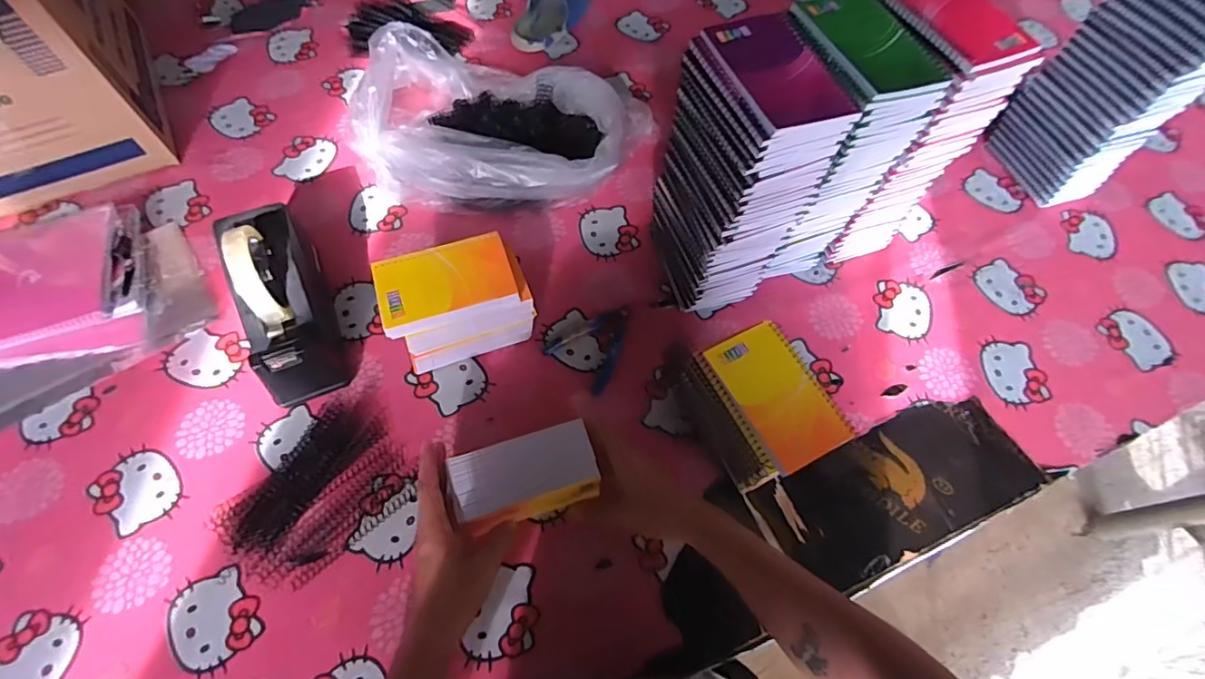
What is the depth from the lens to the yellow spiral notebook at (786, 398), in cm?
49.5
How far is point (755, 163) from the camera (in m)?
0.513
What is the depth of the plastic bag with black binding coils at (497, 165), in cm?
71.2
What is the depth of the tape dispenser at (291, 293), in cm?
56.9
